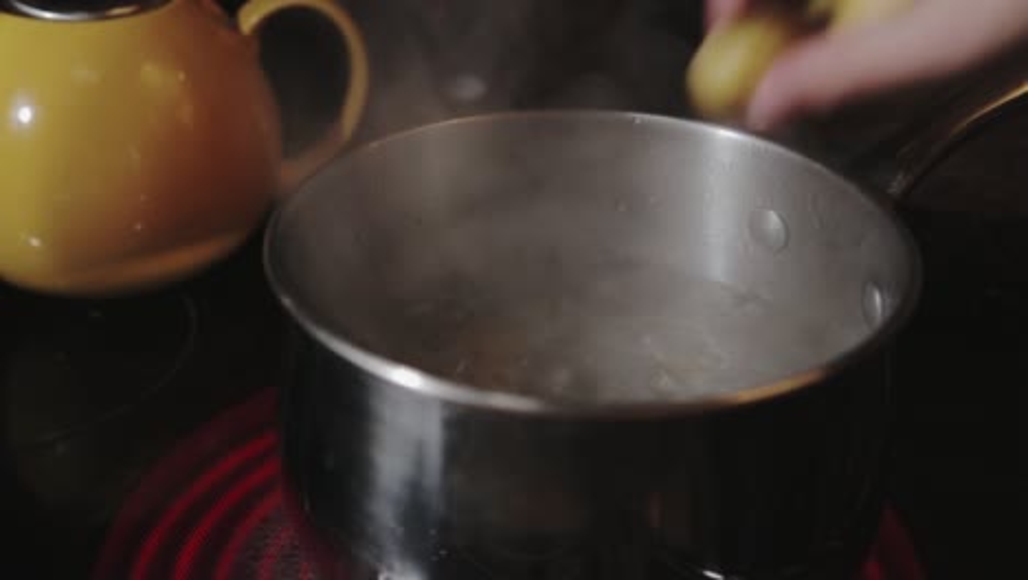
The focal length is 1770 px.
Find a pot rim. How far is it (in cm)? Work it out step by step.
Position in the image: (594, 407)
Edges: (277, 295), (917, 302)
Size in pixels = sqrt((917 - 277)^2 + (302 - 295)^2) = 640 px
Real size: about 15.6 cm
Distance = focal length * real size / size in pixels = 1770 * 15.6 / 640 = 43.1 cm
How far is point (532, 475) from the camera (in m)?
0.437
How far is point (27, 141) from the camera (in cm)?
60.7
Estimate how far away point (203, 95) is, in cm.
62.8
